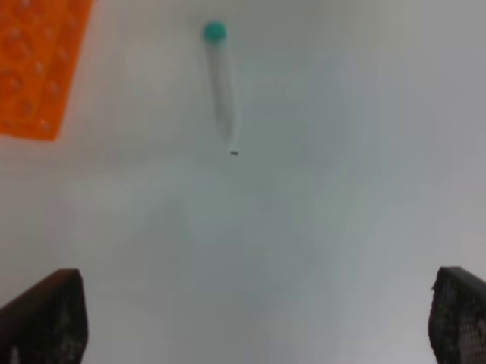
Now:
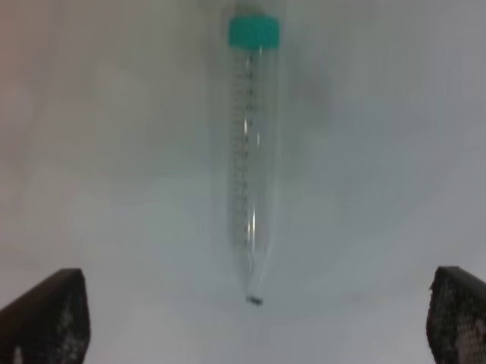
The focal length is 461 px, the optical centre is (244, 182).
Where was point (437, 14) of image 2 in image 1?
[292, 21]
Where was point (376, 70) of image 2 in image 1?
[270, 45]
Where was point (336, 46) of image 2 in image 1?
[251, 38]
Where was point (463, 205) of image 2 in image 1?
[323, 95]
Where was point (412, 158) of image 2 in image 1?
[295, 78]
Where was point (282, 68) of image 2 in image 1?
[229, 50]
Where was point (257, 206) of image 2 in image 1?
[226, 109]
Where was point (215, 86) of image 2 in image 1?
[200, 61]
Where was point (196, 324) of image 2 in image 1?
[204, 169]
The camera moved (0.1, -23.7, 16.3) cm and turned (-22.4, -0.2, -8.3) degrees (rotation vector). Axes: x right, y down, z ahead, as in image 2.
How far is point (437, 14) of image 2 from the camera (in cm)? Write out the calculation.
Match in image 1: (292, 21)
Lens distortion: small
With the camera's turn undone = (292, 21) rotated by (22.4, 0.2, 8.3) degrees = (350, -215)
Disparity in y = -215 − 14 = -229 px
Pixels from centre = -215 − 182 = -397 px
Depth = (focal length × move down − pixels from centre × move ahead) / disparity = (461 × (-23.7) − (-397) × 16.3) / (-229) = (-10925.7 − (-6471.1)) / (-229) = -4454.6 / (-229) = 19.5 cm
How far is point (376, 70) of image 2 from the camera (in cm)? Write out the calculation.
Match in image 1: (270, 45)
Lens distortion: small
With the camera's turn undone = (270, 45) rotated by (22.4, 0.2, 8.3) degrees = (317, -183)
Disparity in y = -183 − 70 = -253 px
Pixels from centre = -183 − 182 = -365 px
Depth = (focal length × move down − pixels from centre × move ahead) / disparity = (461 × (-23.7) − (-365) × 16.3) / (-253) = (-10925.7 − (-5949.5)) / (-253) = -4976.2 / (-253) = 19.7 cm
